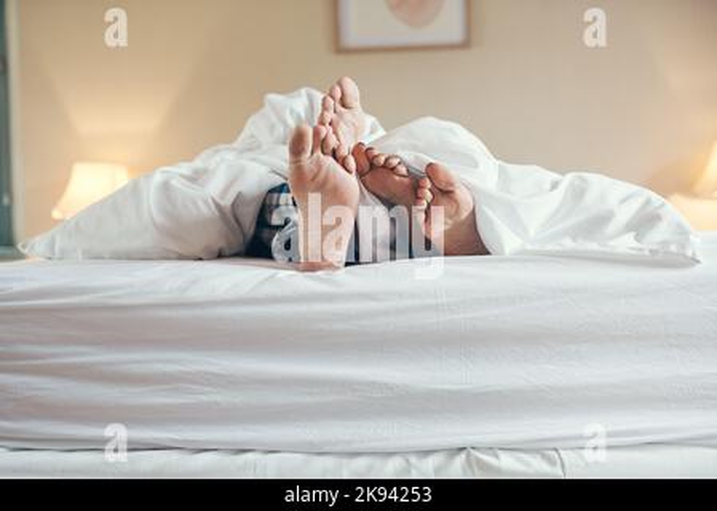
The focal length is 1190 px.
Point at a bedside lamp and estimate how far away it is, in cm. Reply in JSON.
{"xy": [90, 187], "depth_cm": 391.6}
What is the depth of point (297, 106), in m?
3.15
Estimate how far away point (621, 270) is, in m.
2.01
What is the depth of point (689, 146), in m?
3.92
